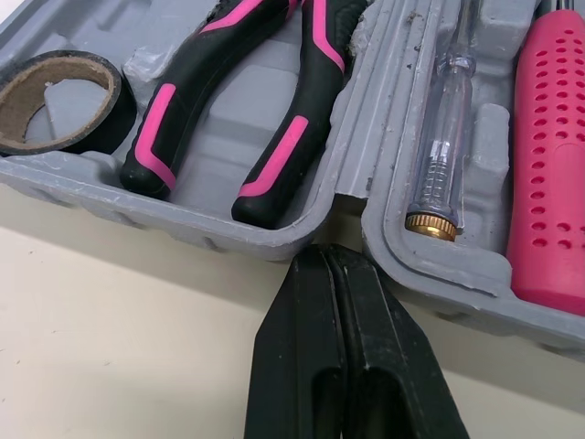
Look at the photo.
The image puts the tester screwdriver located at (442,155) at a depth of 9.6 cm.
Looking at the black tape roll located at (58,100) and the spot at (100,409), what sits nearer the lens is the spot at (100,409).
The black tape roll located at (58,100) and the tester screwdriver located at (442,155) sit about 11.8 cm from each other.
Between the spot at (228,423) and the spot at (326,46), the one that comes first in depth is the spot at (228,423).
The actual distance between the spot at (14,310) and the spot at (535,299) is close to 13.0 cm.
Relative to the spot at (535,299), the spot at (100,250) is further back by 2.5 cm.
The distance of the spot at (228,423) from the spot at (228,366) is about 1.3 cm.
